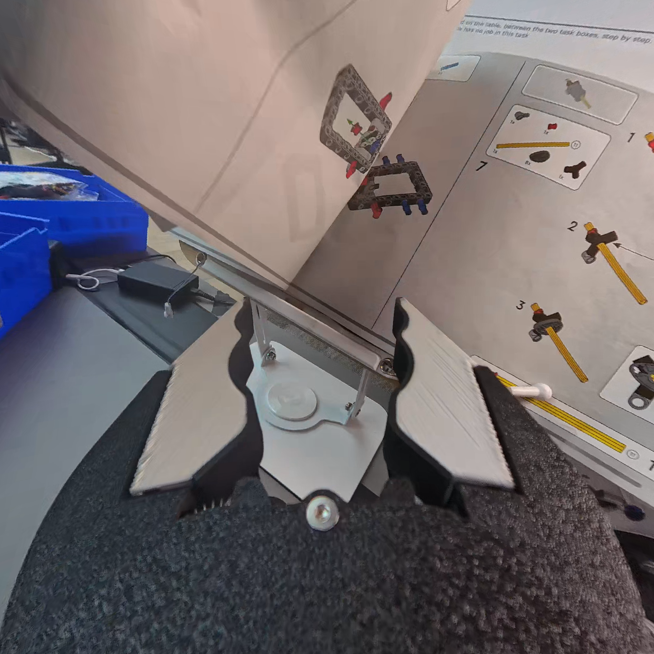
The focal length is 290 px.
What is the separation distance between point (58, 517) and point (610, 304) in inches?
9.47

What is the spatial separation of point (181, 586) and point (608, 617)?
0.06 metres

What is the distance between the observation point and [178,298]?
47.3 centimetres

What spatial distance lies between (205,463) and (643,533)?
35.3cm

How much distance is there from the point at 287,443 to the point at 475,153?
29.9cm

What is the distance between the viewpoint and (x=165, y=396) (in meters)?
0.08

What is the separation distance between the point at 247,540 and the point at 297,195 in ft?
0.54

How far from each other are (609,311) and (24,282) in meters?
0.57

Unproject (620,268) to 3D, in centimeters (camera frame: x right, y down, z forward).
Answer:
(16.4, -3.3, 16.2)

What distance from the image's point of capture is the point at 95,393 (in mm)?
305

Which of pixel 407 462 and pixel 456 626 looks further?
pixel 407 462

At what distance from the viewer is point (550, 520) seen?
55 mm

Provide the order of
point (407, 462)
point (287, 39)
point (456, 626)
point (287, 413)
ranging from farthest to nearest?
point (287, 413) > point (287, 39) > point (407, 462) > point (456, 626)

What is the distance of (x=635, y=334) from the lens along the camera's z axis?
6.26 inches

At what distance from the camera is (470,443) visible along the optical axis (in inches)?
2.69

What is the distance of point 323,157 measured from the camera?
0.542 feet

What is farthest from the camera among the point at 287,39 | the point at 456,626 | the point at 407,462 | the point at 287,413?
the point at 287,413

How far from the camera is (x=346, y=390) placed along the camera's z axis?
0.40 metres

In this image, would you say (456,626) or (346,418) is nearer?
(456,626)

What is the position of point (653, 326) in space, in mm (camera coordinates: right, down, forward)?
(176, 0, 157)

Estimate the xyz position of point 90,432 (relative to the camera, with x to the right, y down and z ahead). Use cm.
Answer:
(-22.3, 10.0, 27.0)

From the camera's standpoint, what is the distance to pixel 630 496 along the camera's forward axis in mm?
231

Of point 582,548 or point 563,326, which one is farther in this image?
point 563,326
